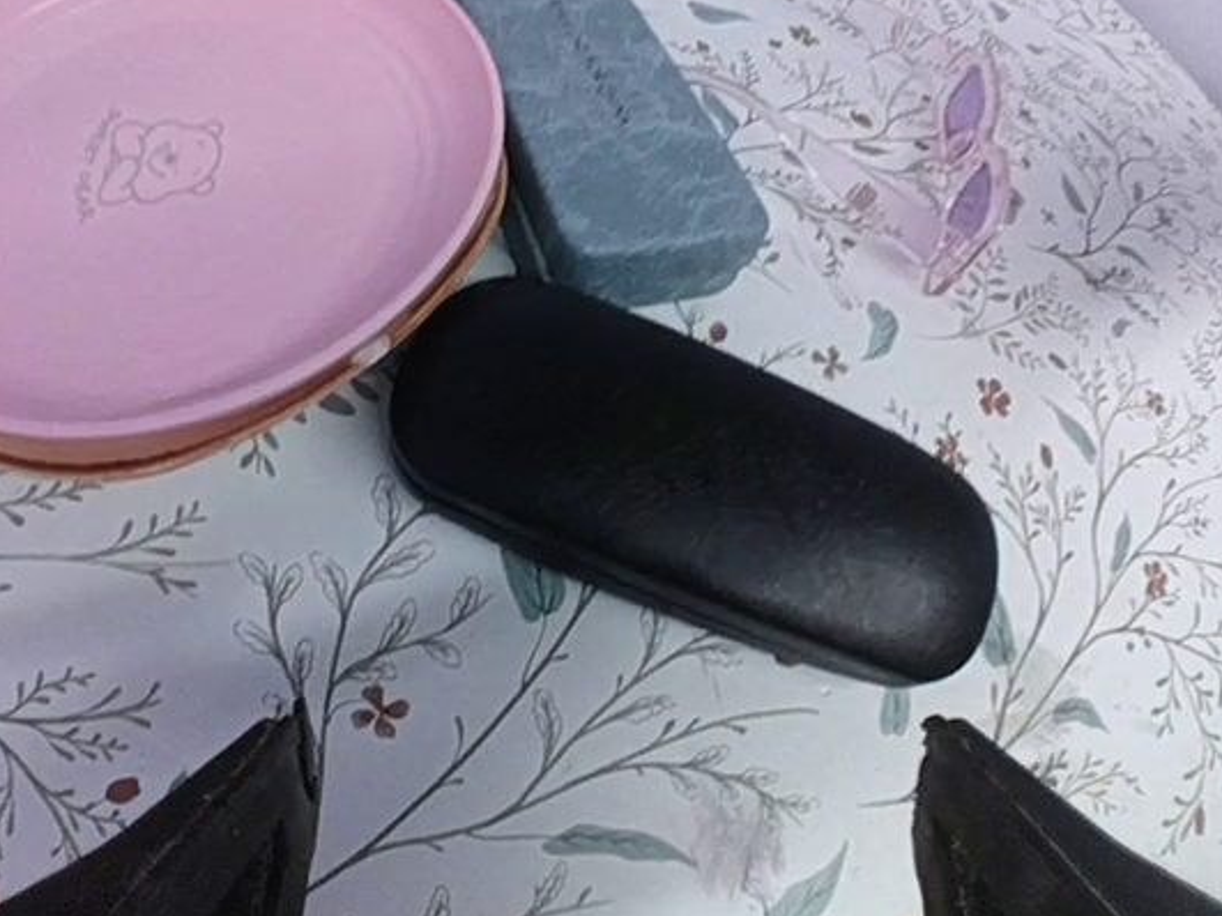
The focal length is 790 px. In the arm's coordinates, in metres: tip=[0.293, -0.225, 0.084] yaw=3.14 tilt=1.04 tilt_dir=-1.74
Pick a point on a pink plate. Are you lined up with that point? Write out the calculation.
Pink plate: at (194, 153)
Going straight down, the gripper lands at: (521, 791)
Offset right in the picture ≈ -0.109 m
Offset up in the picture ≈ 0.156 m
Picture right, in the arm's axes = (cos(yaw), sin(yaw)) = (cos(3.14), sin(3.14)) = (-1.000, 0.002)
Picture up, in the arm's axes = (-sin(yaw), cos(yaw)) = (-0.002, -1.000)
Move = offset right × picture right + offset up × picture up = -0.109 × (-1.000, 0.002) + 0.156 × (-0.002, -1.000) = (0.109, -0.156) m
Target = tip + move = (0.293, -0.225) + (0.109, -0.156) = (0.402, -0.381) m
Length of the move = √(0.109² + (-0.156)²) = 0.190 m
Lined up (within 0.02 m)? 0.190 ≥ 0.02, so no
